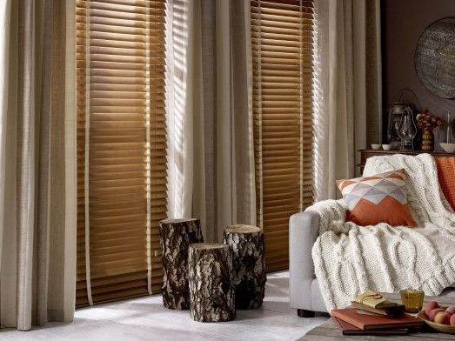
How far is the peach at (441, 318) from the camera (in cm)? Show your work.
Endpoints: (434, 318), (449, 318)
Physical size ≈ 5.4 cm
Size in pixels = 449 - 434 = 15 px
Focal length ≈ 810 px
Distance from the camera = focal length · physical size / size in pixels = 810 · 5.4 / 15 = 291.6 cm
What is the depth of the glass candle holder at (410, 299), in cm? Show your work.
Endpoints: (399, 294), (424, 294)
Physical size ≈ 9.2 cm
Size in pixels = 424 - 399 = 25 px
Distance from the camera = focal length · physical size / size in pixels = 810 · 9.2 / 25 = 298.1 cm
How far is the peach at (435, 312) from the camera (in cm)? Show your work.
Endpoints: (440, 308), (429, 319)
Physical size ≈ 5.4 cm
Size in pixels = √((440 - 429)² + (319 - 308)²) = 16 px
Distance from the camera = focal length · physical size / size in pixels = 810 · 5.4 / 16 = 273.4 cm
